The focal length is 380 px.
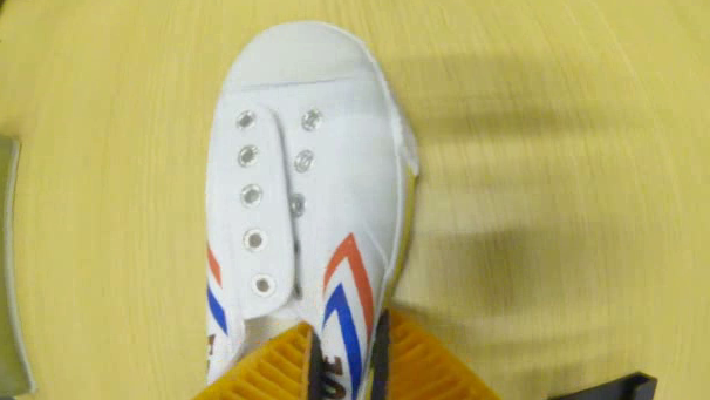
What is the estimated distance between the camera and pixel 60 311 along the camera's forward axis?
7.62 inches

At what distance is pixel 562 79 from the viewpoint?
175mm

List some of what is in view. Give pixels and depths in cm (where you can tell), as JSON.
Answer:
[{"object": "wooden table", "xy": [581, 95], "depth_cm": 17.2}, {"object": "white canvas shoe", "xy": [306, 189]}]

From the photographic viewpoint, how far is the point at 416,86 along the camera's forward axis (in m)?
0.187

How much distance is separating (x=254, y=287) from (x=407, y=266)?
0.223 feet

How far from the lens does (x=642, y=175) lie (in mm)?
156

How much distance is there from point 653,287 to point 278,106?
20.6 cm

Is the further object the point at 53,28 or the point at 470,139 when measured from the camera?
the point at 53,28

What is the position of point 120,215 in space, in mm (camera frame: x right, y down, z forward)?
(-143, 14, 199)

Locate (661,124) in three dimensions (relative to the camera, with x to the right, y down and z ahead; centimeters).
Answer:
(17.8, -4.4, 15.9)

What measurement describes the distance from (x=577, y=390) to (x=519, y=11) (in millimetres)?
246

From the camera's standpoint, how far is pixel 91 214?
0.666ft

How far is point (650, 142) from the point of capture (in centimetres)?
15.9

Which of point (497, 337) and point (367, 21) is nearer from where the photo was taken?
point (497, 337)

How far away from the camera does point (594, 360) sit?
0.138 metres

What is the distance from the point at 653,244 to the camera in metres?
0.146

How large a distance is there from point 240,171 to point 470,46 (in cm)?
14.7

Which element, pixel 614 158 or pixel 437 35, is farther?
pixel 437 35
